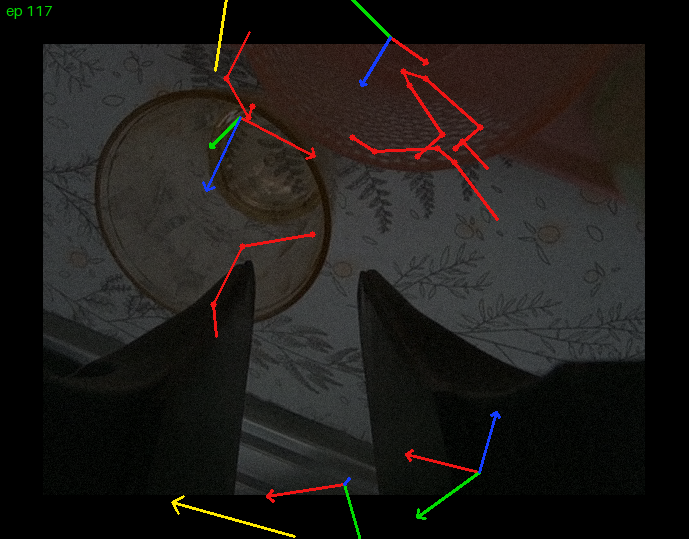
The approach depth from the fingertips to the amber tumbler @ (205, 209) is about 7 centimeters.
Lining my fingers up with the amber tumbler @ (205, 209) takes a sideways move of 5 centimeters left.
